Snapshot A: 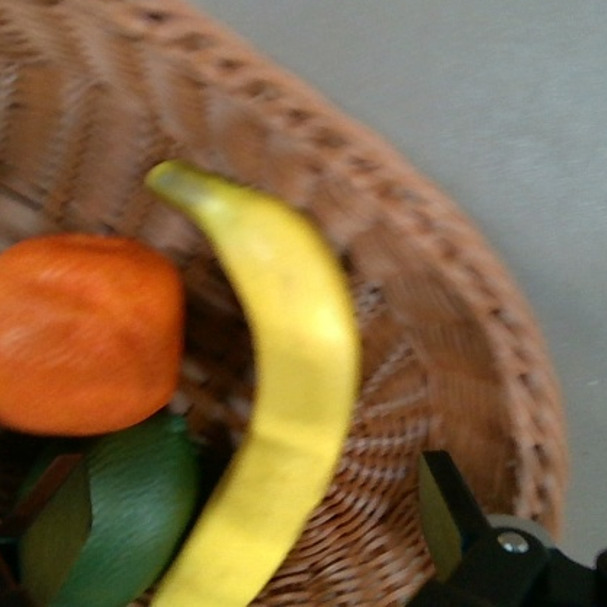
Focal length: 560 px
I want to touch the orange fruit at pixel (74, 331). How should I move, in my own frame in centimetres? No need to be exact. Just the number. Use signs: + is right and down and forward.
[-6, -4, +1]
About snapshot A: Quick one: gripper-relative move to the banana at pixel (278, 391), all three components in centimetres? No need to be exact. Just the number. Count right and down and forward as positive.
[+1, -1, +3]
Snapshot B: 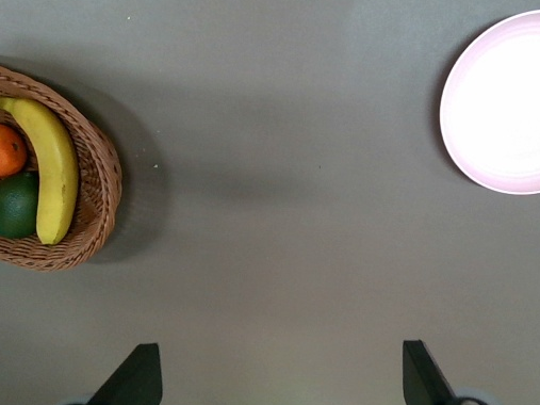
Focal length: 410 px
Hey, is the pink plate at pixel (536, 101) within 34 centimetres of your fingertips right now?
nope
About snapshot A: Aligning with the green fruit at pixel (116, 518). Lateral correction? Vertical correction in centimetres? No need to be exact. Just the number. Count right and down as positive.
[-5, +3]
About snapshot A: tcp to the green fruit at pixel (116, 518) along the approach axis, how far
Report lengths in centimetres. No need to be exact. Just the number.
3
